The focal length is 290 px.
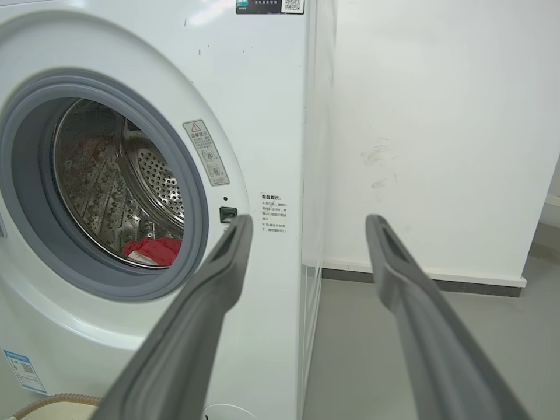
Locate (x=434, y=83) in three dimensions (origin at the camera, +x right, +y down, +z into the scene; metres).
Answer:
(0.436, -0.359, 0.773)

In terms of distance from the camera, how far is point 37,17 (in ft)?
1.095

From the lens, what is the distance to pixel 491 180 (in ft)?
2.687

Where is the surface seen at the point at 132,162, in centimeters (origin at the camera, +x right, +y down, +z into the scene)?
(-41.1, -13.4, 83.7)

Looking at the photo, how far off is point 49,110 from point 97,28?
18.1 cm

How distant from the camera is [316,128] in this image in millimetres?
393

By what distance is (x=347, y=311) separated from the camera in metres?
0.900

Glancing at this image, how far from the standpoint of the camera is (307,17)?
0.872 feet

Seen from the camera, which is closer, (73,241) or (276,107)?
(276,107)

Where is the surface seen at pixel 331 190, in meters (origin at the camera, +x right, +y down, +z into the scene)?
(0.169, -0.065, 0.945)

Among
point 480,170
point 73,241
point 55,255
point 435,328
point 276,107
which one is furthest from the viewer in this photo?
point 480,170

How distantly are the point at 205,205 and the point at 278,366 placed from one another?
0.263 m

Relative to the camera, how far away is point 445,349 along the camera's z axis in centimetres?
6.1

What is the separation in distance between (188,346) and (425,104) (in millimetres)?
918

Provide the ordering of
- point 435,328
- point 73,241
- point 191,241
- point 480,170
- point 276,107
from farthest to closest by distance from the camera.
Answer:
point 480,170
point 73,241
point 191,241
point 276,107
point 435,328

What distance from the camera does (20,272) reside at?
0.516 metres

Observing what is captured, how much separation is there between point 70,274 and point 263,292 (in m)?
0.335

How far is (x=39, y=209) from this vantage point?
1.626ft

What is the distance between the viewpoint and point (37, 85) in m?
0.375

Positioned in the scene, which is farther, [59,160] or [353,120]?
[353,120]

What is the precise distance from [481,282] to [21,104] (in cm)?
120.8

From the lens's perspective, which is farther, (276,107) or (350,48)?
(350,48)

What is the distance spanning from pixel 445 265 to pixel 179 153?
0.940 m
